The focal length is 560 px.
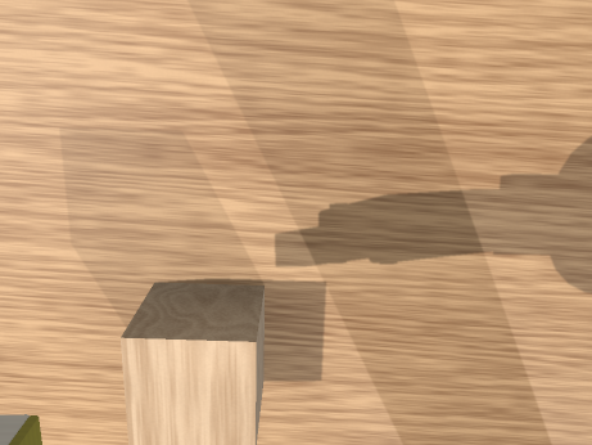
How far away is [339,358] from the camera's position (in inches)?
7.75

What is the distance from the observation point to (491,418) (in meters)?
0.204

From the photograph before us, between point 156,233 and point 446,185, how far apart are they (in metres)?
0.095

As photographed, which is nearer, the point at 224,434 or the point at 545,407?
the point at 224,434

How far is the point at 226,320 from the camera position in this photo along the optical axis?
16.4 centimetres

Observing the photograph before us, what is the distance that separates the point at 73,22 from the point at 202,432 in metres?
0.126

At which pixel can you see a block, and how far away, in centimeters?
(195, 368), 15.6 centimeters

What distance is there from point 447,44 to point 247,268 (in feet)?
0.308

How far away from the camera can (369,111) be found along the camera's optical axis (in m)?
0.170

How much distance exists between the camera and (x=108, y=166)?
0.177 m

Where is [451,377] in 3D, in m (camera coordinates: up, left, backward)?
(-0.055, -0.055, -0.199)

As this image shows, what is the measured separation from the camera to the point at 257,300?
0.178 metres

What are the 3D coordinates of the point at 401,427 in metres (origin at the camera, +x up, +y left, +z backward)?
(-0.076, -0.039, -0.205)

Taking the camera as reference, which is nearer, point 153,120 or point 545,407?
point 153,120

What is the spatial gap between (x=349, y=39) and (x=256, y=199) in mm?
57

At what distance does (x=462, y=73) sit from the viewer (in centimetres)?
16.7

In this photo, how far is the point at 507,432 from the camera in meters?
0.206
